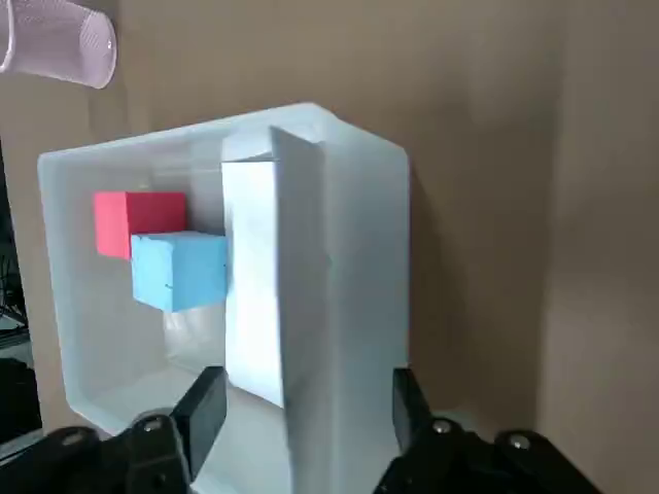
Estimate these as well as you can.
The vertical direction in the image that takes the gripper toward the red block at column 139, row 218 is up.
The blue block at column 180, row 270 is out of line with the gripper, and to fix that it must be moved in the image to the right.
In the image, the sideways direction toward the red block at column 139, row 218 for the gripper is left.
